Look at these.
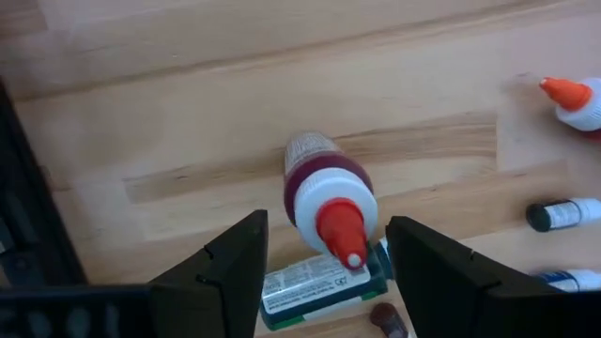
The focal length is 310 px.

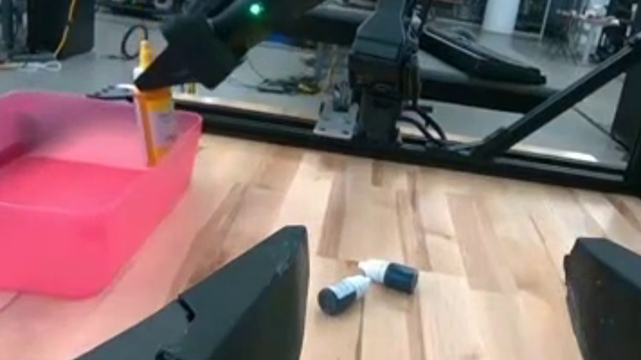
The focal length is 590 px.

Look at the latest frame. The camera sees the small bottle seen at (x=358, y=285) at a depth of 44 centimeters.
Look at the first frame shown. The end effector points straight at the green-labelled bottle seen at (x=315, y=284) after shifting 0 centimeters left and 6 centimeters down.
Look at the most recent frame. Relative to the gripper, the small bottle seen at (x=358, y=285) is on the left.
